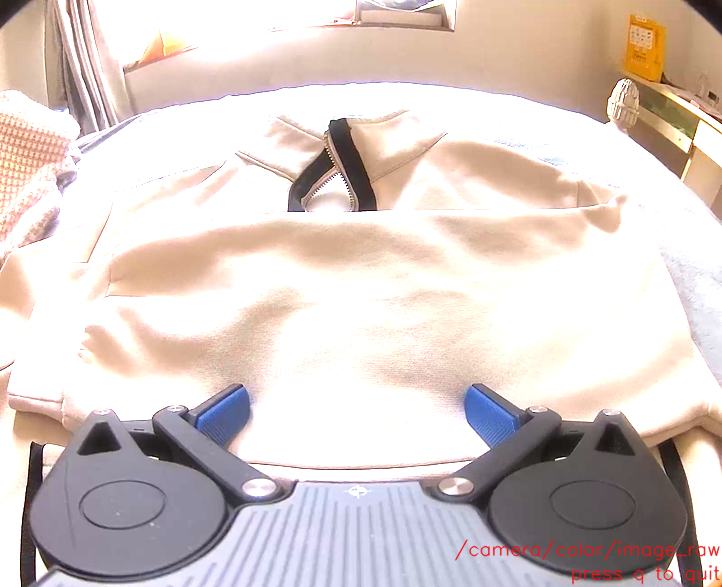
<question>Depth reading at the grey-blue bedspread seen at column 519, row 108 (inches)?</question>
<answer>Close to 18.2 in.</answer>
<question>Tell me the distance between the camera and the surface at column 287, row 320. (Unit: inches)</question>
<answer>6.3 in from the camera.</answer>
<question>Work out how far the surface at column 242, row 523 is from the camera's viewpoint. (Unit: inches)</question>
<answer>The camera is 1.8 in from the surface at column 242, row 523.</answer>
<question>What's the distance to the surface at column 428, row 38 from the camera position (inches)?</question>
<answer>It's 36.6 in away.</answer>
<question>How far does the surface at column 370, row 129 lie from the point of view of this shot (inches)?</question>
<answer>Close to 9.6 in.</answer>
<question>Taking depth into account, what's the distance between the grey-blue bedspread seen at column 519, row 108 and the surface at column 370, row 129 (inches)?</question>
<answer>They're about 16.0 in apart.</answer>
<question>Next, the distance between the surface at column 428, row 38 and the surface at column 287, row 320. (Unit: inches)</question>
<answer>Roughly 51.6 in.</answer>
